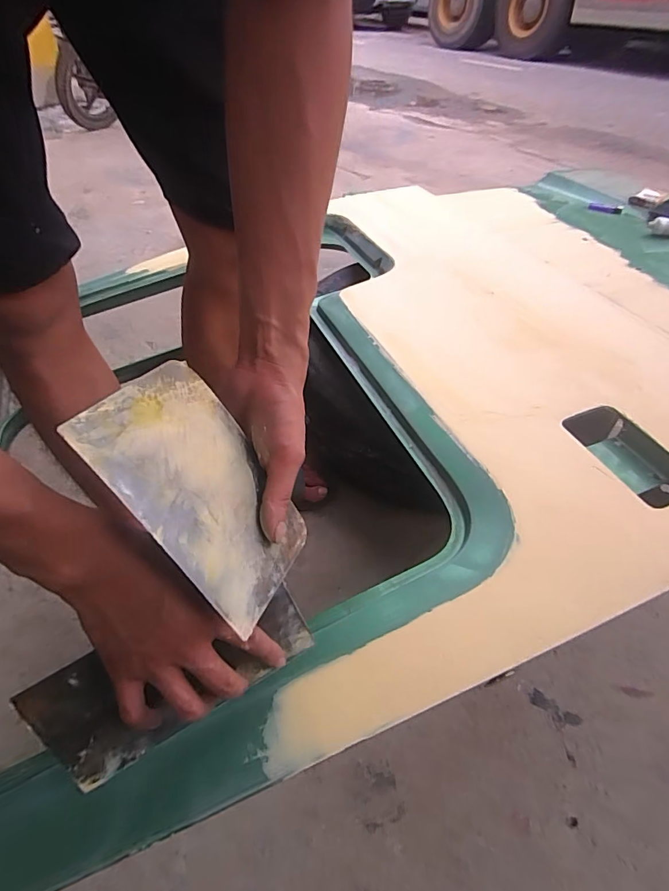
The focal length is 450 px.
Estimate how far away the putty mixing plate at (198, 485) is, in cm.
30.1
